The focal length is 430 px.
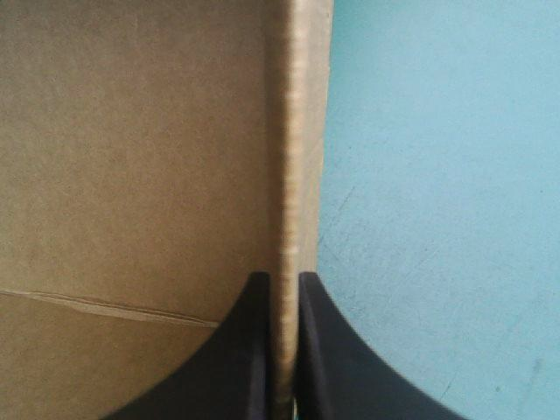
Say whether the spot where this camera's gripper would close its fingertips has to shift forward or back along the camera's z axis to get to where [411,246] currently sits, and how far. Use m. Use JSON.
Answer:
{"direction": "forward", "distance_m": 0.245}

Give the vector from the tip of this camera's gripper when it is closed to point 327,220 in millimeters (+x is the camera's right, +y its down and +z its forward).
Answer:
(40, -5, 246)

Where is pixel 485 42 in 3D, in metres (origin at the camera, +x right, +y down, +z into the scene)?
(0.200, -0.143, 0.423)

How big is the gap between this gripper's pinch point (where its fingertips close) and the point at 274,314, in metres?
0.02

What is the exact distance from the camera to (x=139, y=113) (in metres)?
0.16

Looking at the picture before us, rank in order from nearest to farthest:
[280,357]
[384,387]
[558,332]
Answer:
[384,387] → [280,357] → [558,332]

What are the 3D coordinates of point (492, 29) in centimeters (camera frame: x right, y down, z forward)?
(20.8, -15.7, 42.6)

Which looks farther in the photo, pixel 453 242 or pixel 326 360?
pixel 453 242

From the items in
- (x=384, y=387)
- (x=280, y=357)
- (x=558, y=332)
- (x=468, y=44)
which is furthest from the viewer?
(x=468, y=44)

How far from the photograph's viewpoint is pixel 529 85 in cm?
40.6

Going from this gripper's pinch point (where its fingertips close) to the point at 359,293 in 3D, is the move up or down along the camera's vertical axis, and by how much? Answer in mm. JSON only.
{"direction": "down", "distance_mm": 53}

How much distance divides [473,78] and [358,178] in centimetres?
15.0

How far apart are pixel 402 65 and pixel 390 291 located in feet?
0.69

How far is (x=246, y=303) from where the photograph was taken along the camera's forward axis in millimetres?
98

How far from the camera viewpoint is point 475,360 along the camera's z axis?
1.117 ft

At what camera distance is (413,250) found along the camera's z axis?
0.37m

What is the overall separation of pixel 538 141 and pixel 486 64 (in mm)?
87

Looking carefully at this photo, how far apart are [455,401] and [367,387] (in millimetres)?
318

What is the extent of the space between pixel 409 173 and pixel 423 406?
33.7cm

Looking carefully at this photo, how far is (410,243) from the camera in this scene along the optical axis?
1.205 feet

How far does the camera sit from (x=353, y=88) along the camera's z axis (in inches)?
15.98

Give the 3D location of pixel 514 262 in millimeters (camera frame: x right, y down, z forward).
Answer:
(194, 60, 361)

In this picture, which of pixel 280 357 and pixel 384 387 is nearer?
pixel 384 387

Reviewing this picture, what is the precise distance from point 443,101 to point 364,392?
1.245 feet

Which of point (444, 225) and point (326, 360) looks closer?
point (326, 360)

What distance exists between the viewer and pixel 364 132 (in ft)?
1.29

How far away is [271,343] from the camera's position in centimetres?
9.5
